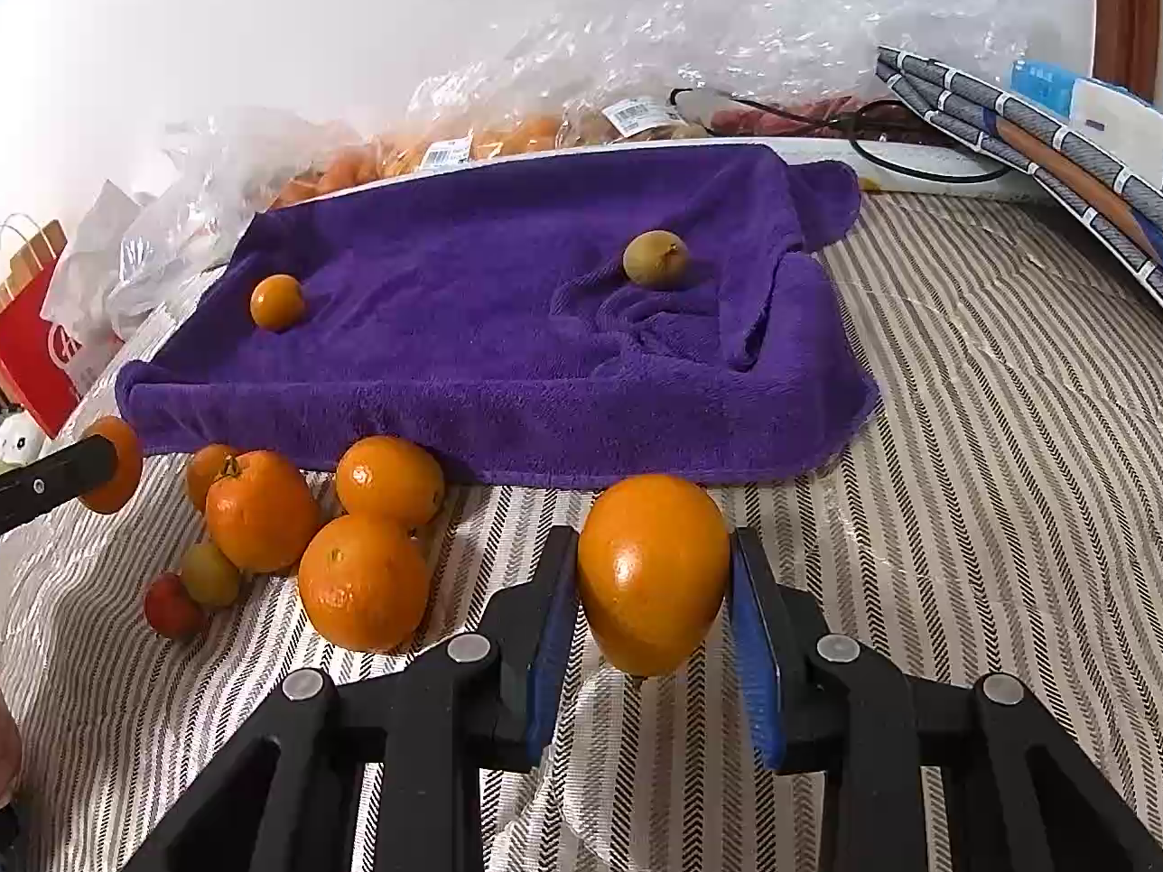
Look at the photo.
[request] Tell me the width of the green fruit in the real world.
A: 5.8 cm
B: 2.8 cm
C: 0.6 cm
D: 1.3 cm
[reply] B
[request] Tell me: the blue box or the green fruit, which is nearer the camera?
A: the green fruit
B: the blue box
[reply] A
